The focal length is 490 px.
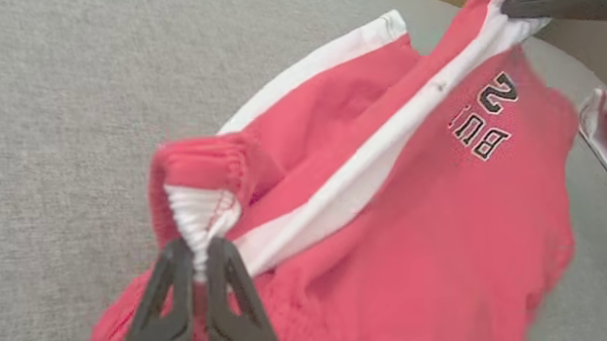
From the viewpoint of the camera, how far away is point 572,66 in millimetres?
668

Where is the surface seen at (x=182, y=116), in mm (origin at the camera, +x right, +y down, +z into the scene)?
(-52, -23, 205)

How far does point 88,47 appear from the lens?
19.9cm

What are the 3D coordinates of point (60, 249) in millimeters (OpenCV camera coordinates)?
(-77, 25, 142)

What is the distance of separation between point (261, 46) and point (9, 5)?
0.129m

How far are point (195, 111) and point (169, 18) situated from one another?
63mm

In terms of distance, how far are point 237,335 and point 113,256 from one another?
0.093m

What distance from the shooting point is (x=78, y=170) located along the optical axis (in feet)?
0.530

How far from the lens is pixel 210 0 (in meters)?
0.274

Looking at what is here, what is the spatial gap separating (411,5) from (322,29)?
165 millimetres

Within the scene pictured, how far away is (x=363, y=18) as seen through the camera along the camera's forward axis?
14.58 inches

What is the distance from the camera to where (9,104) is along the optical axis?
160mm

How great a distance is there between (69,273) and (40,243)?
1.4cm

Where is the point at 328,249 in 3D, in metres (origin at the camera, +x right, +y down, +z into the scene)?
(0.006, 0.021, 0.132)

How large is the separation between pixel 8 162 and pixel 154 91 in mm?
73

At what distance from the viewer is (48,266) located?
13.7 centimetres

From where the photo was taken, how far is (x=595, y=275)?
0.335m

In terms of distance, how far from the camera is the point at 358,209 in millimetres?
149
